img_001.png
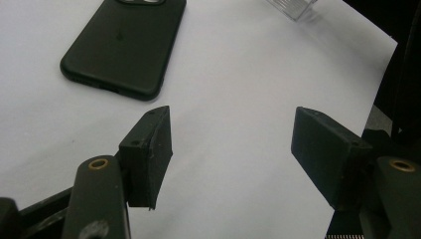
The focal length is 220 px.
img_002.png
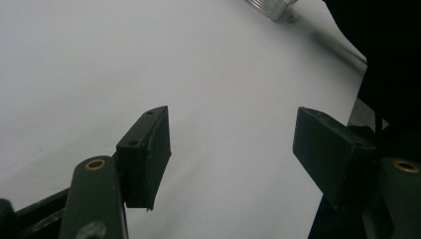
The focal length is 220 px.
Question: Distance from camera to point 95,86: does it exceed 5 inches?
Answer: Yes.

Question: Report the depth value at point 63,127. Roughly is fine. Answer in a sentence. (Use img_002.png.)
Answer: The camera is separated from point 63,127 by 6 inches.

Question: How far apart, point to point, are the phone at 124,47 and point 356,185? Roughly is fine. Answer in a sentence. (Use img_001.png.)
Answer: A string stretched from the phone at 124,47 to point 356,185 would measure 8 inches.

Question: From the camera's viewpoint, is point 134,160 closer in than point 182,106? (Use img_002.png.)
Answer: Yes.

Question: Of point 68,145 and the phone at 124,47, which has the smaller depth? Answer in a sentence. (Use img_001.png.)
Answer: For point 68,145 versus the phone at 124,47, closer to the camera is point 68,145.

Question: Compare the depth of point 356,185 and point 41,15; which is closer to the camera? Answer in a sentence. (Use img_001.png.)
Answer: From the camera's viewpoint, the closer of point 356,185 and point 41,15 is point 356,185.

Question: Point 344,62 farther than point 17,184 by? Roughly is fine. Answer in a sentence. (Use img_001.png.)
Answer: The depth of point 344,62 exceeds that of point 17,184 by 8 inches.

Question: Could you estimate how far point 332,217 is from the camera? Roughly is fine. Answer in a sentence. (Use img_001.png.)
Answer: The depth at point 332,217 is 8 inches.

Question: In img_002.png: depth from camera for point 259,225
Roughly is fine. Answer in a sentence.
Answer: In camera coordinates, point 259,225 has a depth of 6 inches.

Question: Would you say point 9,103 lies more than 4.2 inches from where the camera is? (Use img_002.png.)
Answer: Yes.

